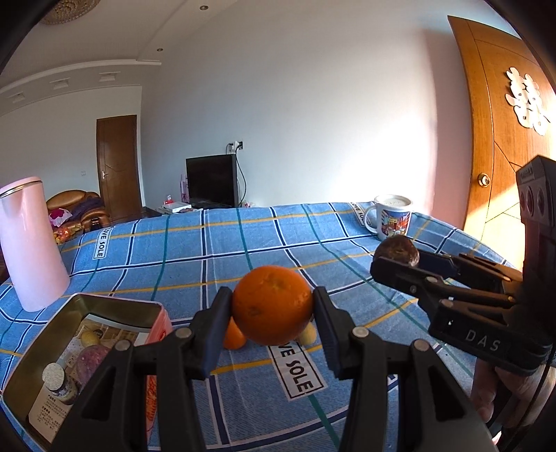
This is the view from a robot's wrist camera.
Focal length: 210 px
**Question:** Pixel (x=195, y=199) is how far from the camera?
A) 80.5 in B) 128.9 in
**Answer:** A

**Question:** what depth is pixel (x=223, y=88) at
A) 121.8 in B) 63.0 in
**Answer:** B

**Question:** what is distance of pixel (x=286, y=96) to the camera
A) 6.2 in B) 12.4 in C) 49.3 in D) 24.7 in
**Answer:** C

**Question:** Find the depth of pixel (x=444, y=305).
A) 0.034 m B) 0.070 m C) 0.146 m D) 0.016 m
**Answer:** B

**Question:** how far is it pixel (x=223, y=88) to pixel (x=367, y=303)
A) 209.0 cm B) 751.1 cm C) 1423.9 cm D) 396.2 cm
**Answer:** A

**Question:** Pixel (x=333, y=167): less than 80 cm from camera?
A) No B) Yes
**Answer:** A

